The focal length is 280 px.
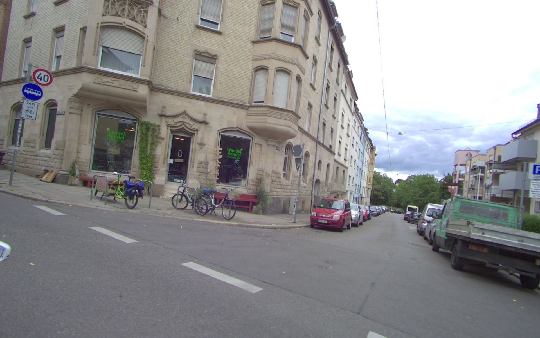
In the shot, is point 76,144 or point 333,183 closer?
point 76,144

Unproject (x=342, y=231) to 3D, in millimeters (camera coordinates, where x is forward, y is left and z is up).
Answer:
(12842, -3326, -2461)

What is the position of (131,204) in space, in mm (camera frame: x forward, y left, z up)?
(9600, 4828, -945)

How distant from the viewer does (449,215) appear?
30.9 feet

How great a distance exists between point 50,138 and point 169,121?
566cm

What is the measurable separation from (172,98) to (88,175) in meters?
5.14

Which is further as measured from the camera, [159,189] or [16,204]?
[159,189]

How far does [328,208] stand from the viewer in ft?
43.6

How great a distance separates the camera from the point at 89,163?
12691mm

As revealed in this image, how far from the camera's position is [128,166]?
1333 cm

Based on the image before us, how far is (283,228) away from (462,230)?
602 cm

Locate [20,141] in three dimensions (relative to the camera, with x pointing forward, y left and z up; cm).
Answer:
(1489, 1346, 182)

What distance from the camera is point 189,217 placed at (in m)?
9.20

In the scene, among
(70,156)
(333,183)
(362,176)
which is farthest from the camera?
(362,176)

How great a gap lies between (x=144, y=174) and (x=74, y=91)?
442 cm

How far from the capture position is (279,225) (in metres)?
11.3

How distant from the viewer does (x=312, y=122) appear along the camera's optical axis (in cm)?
2142

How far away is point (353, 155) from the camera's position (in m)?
43.1

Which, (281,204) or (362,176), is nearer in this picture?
(281,204)

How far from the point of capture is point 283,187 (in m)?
17.0

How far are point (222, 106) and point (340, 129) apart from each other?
20178 millimetres

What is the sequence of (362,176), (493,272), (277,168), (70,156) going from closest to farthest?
(493,272), (70,156), (277,168), (362,176)

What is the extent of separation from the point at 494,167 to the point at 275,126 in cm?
3084
